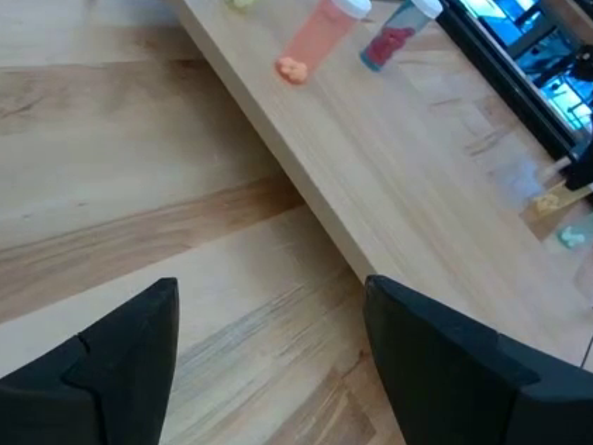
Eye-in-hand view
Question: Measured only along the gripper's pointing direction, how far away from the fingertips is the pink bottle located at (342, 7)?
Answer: 18 centimeters along the approach axis.

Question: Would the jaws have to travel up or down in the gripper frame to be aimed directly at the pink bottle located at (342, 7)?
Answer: You'd move up.

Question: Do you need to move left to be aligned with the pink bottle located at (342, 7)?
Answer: No

